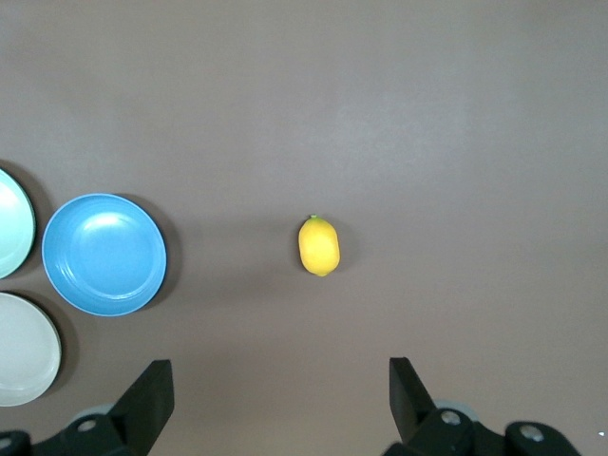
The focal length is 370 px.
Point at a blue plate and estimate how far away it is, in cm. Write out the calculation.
Location: (104, 254)
Edge pixels: (43, 255), (165, 255)
Size in the image = 165 − 43 = 122 px
Real size ≈ 19.2 cm
Depth = focal length × real size ÷ size in the image = 370 × 19.2 ÷ 122 = 58.2 cm
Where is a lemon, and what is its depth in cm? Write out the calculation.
Location: (317, 239)
Edge pixels: (315, 214), (322, 276)
Size in the image = √((322 − 315)² + (276 − 214)²) = 62 px
Real size ≈ 9.1 cm
Depth = focal length × real size ÷ size in the image = 370 × 9.1 ÷ 62 = 54.3 cm
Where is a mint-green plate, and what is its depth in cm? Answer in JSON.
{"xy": [17, 222], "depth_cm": 57.1}
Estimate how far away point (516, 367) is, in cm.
60.3
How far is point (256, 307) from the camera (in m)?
0.601
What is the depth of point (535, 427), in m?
0.096
